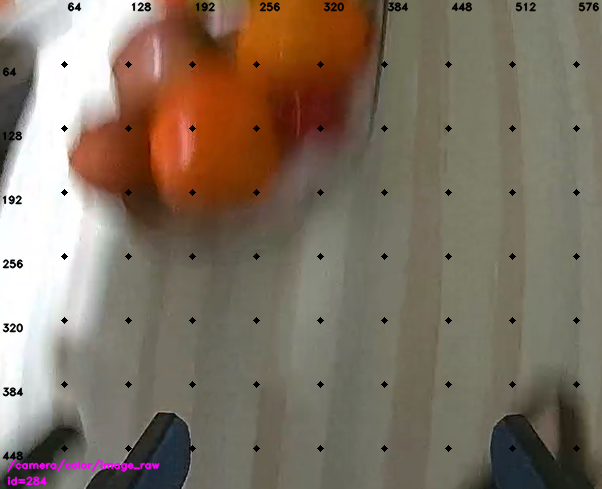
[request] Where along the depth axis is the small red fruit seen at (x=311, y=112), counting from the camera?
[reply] 8.2 inches or so.
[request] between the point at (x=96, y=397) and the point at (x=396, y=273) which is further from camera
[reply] My answer is the point at (x=96, y=397).
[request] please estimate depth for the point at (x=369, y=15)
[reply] The camera is 9.0 inches from the point at (x=369, y=15).
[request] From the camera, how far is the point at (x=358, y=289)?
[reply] Approximately 7.6 inches.
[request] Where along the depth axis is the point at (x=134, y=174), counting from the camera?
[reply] 8.6 inches from the camera.
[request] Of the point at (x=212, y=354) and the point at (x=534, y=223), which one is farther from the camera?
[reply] The farther one is the point at (x=212, y=354).
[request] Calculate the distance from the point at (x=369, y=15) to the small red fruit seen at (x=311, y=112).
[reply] The distance is about 2.8 inches.
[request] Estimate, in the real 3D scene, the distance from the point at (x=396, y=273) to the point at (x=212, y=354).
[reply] About 3.6 inches, straight-line.
